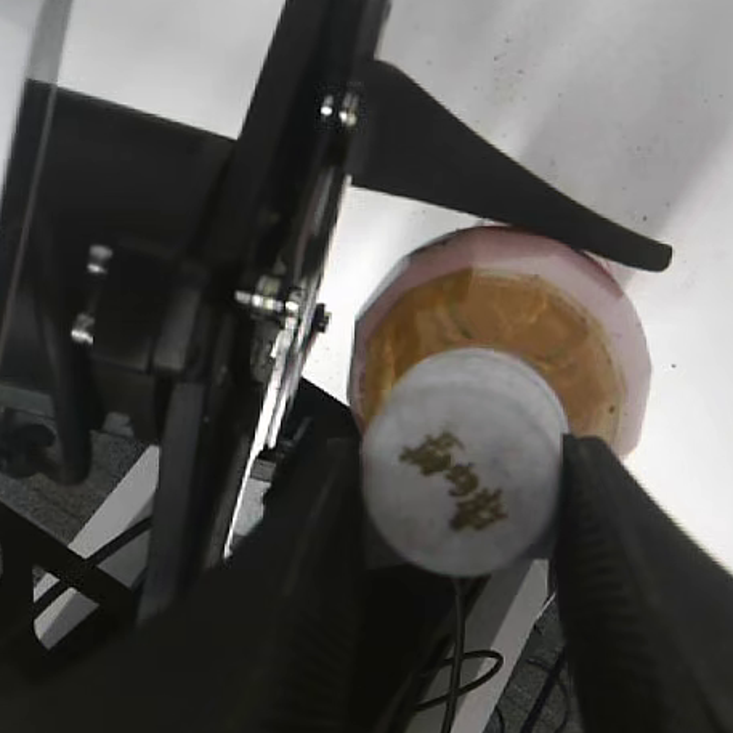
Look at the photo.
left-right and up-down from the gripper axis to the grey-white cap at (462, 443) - left 0.0 cm and up 1.4 cm
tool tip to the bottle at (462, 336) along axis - 2.9 cm
